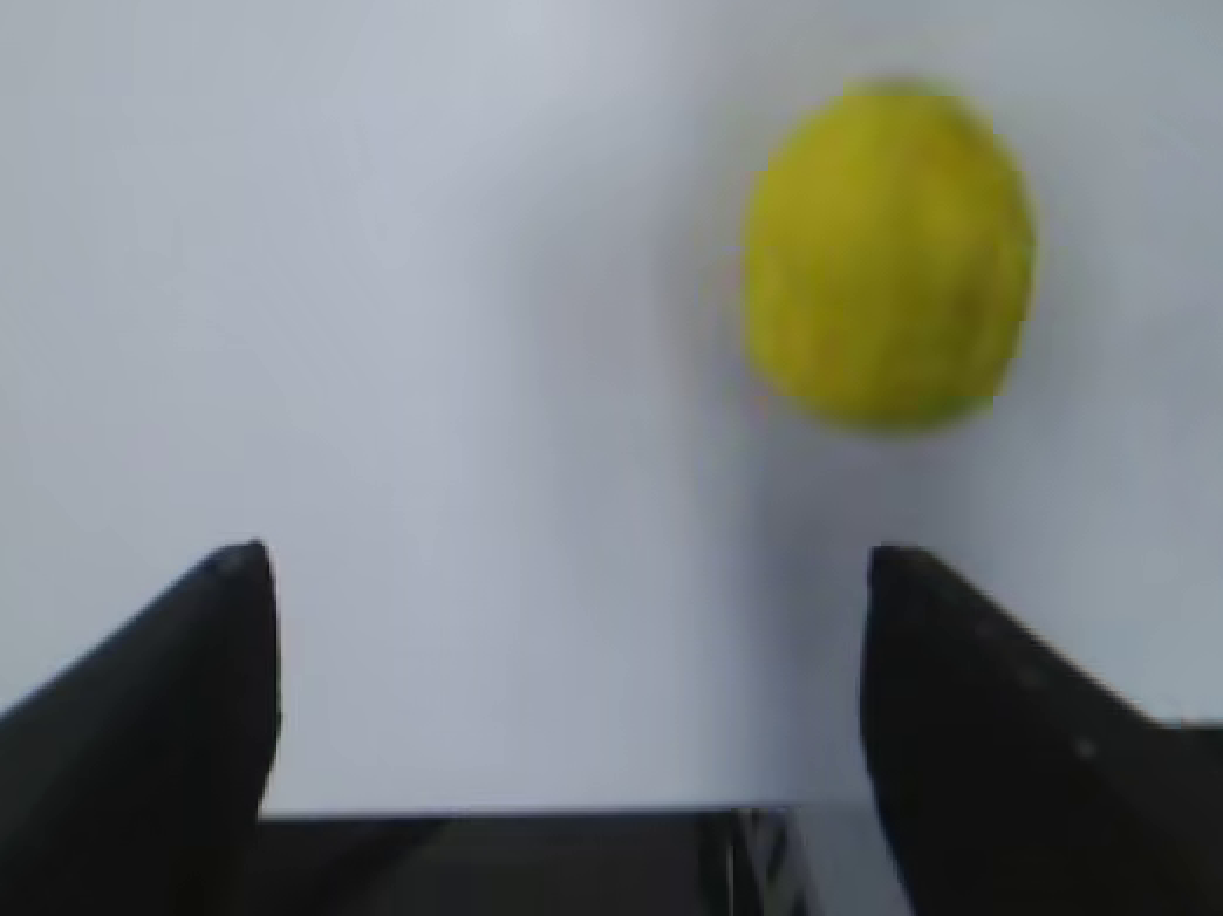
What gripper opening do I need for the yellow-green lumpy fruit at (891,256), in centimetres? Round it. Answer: 6 centimetres
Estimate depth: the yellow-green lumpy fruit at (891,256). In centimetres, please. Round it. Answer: 22 centimetres
